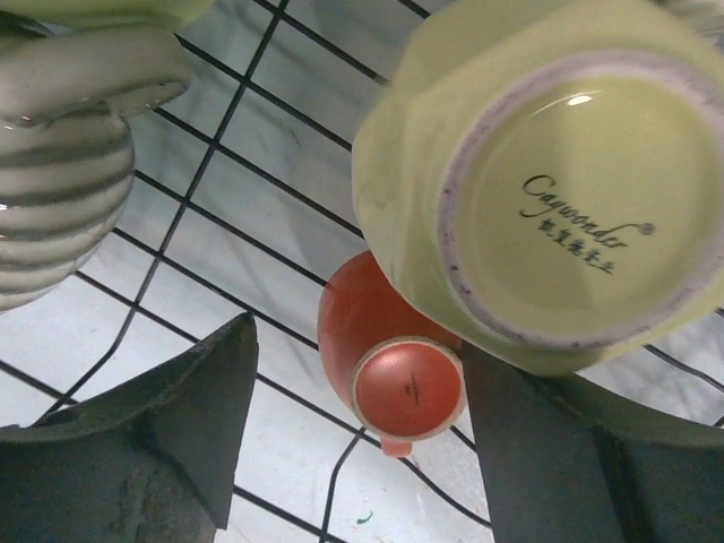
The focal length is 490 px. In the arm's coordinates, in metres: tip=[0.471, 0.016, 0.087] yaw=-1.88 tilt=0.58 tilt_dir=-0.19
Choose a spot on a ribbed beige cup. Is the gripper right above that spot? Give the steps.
Ribbed beige cup: pixel (5, 170)
Where the gripper would land: (361, 315)
Gap right in the picture: about -0.088 m
Gap up in the picture: about 0.049 m
Picture right, in the arm's axes = (cos(yaw), sin(yaw)) = (cos(-1.88), sin(-1.88)) = (-0.304, -0.953)
Picture up, in the arm's axes = (-sin(yaw), cos(yaw)) = (0.953, -0.304)
Move = gap right * picture right + gap up * picture up = -0.088 * (-0.304, -0.953) + 0.049 * (0.953, -0.304) = (0.073, 0.069) m
Goal = tip + move = (0.471, 0.016) + (0.073, 0.069) = (0.544, 0.085) m
Distance to move = sqrt(0.073^2 + 0.069^2) = 0.100 m
Lined up (within 0.02 m)? 0.100 >= 0.02, so no
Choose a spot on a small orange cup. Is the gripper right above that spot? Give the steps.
Small orange cup: pixel (395, 368)
Where the gripper would land: (361, 315)
Gap right in the picture: about 0.011 m
Gap up in the picture: about -0.012 m
Picture right, in the arm's axes = (cos(yaw), sin(yaw)) = (cos(-1.88), sin(-1.88)) = (-0.304, -0.953)
Picture up, in the arm's axes = (-sin(yaw), cos(yaw)) = (0.953, -0.304)
Move = gap right * picture right + gap up * picture up = 0.011 * (-0.304, -0.953) + (-0.012) * (0.953, -0.304) = (-0.015, -0.007) m
Goal = tip + move = (0.471, 0.016) + (-0.015, -0.007) = (0.456, 0.009) m
Distance to move = sqrt((-0.015)^2 + (-0.007)^2) = 0.017 m
Lined up (within 0.02 m)? 0.017 < 0.02, so yes
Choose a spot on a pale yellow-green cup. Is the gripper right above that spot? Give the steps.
Pale yellow-green cup: pixel (570, 192)
Where the gripper would land: (361, 315)
Gap right in the picture: about 0.039 m
Gap up in the picture: about 0.050 m
Picture right, in the arm's axes = (cos(yaw), sin(yaw)) = (cos(-1.88), sin(-1.88)) = (-0.304, -0.953)
Picture up, in the arm's axes = (-sin(yaw), cos(yaw)) = (0.953, -0.304)
Move = gap right * picture right + gap up * picture up = 0.039 * (-0.304, -0.953) + 0.050 * (0.953, -0.304) = (0.036, -0.052) m
Goal = tip + move = (0.471, 0.016) + (0.036, -0.052) = (0.507, -0.036) m
Distance to move = sqrt(0.036^2 + (-0.052)^2) = 0.063 m
Lined up (within 0.02 m)? 0.063 >= 0.02, so no
